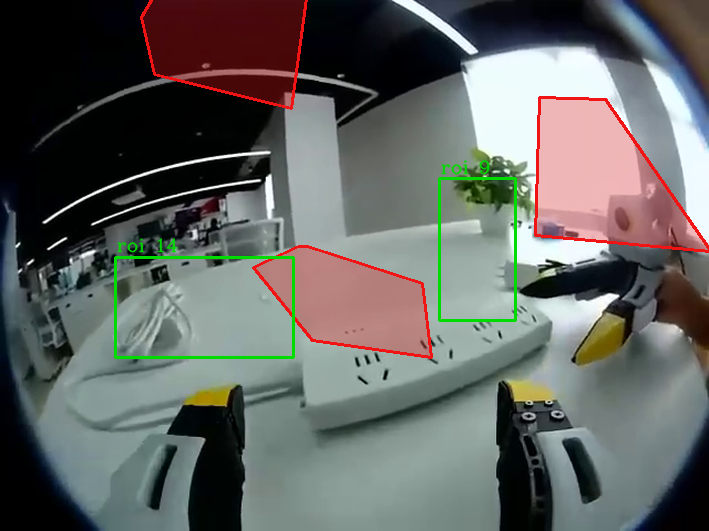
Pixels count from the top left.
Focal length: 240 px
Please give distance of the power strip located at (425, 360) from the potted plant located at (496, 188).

~86.4 cm.

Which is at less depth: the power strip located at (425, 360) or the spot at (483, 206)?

The power strip located at (425, 360).

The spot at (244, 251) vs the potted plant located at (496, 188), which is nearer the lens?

The potted plant located at (496, 188).

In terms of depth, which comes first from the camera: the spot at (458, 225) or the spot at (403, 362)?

The spot at (403, 362).

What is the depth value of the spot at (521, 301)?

~18.1 cm.

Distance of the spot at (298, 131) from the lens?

~227.0 cm.

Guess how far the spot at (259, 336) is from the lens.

~23.5 cm.

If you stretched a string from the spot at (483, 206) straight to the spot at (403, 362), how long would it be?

~88.8 cm.

